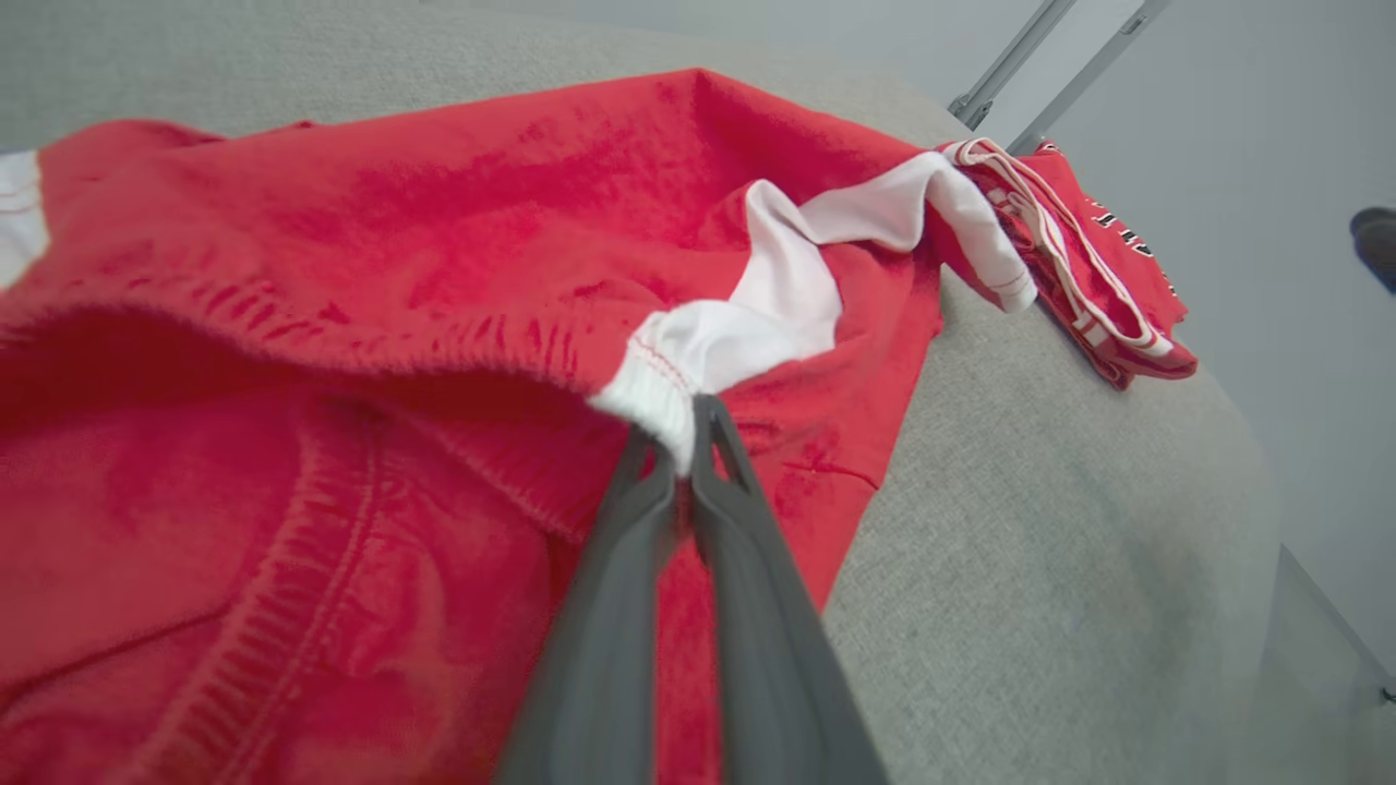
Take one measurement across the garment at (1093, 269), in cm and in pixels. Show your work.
Real size ≈ 14.1 cm
Edge pixels: (1018, 158), (1167, 378)
Apparent size = sqrt((1167 - 1018)^2 + (378 - 158)^2) = 266 px
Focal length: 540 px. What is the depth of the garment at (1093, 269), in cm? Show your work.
Depth = focal length * real size / apparent size = 540 * 14.1 / 266 = 28.6 cm
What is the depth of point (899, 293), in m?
0.191
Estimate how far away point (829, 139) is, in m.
0.187
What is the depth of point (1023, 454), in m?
0.211
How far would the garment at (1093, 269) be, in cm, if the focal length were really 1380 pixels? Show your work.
Depth = focal length * real size / apparent size = 1380 * 14.1 / 266 = 73.2 cm
